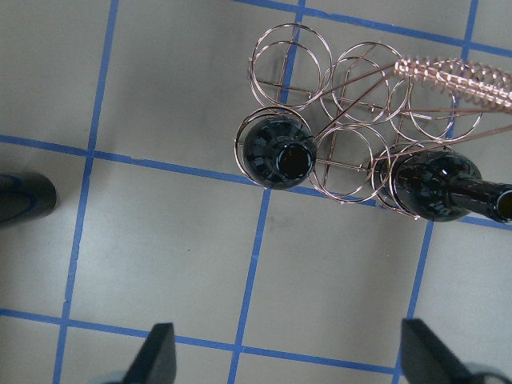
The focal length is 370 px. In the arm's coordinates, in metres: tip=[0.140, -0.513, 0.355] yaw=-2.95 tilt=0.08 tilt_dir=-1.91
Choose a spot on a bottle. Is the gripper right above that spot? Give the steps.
Bottle: pixel (280, 151)
Going straight down, the gripper lands at: (257, 227)
Error right in the image ≈ 0.007 m
Error up in the image ≈ 0.085 m
Image right, in the arm's axes = (cos(yaw), sin(yaw)) = (cos(-2.95), sin(-2.95)) = (-0.982, -0.190)
Image up, in the arm's axes = (-sin(yaw), cos(yaw)) = (0.190, -0.982)
Move = error right · image right + error up · image up = 0.007 · (-0.982, -0.190) + 0.085 · (0.190, -0.982) = (0.009, -0.085) m
Target = tip + move = (0.140, -0.513) + (0.009, -0.085) = (0.149, -0.598) m
Distance to move = √(0.009² + (-0.085)²) = 0.085 m
Lined up (within 0.02 m)? 0.085 ≥ 0.02, so no
